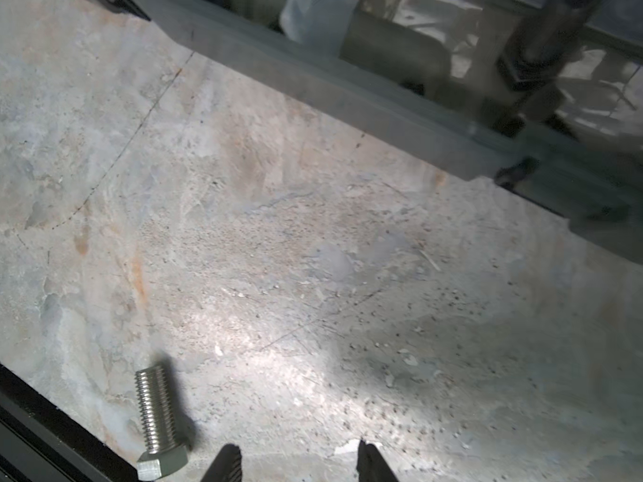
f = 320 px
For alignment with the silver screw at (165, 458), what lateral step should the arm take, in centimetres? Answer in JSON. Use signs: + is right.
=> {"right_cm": -6.3}
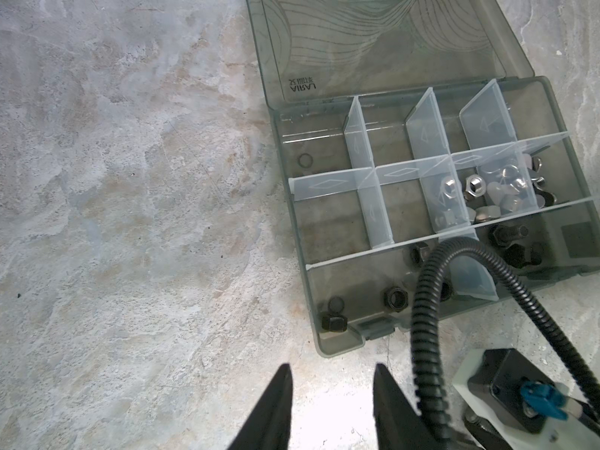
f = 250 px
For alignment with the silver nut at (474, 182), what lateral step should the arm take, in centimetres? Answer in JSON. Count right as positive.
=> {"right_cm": 16.3}
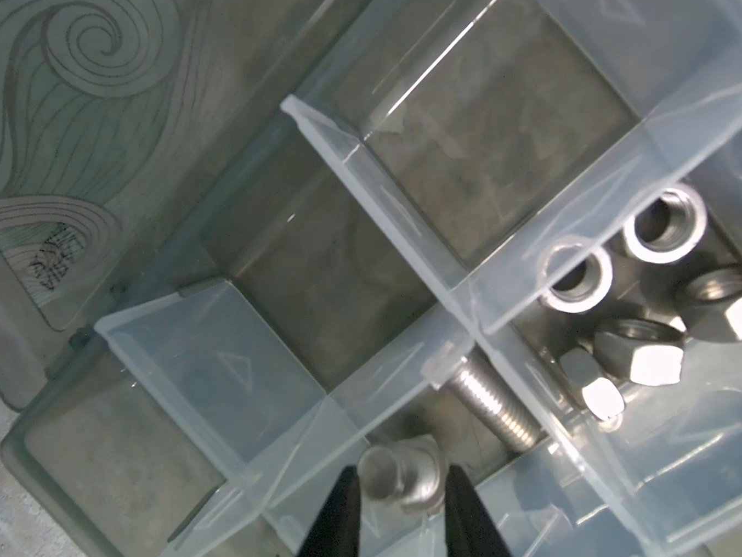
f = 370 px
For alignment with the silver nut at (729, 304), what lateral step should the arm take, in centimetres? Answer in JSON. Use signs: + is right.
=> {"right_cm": 9.2}
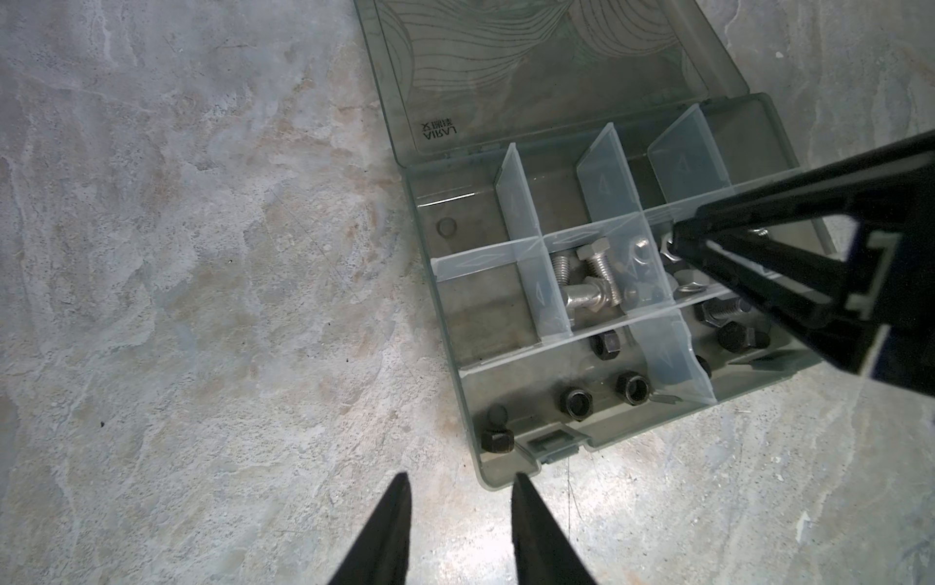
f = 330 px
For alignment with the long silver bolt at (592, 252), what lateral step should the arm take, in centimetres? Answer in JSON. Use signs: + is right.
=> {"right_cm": 10.4}
